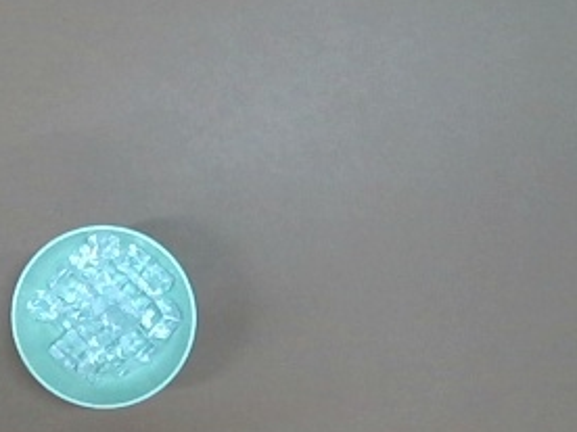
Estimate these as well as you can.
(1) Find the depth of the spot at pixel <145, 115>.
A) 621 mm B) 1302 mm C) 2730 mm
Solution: A
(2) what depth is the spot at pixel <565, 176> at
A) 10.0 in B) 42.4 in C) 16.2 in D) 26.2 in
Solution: D
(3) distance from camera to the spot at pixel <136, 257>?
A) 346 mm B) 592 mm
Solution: B
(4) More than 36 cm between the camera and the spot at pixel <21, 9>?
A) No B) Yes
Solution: B
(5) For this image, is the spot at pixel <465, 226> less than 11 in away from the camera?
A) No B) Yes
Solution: A
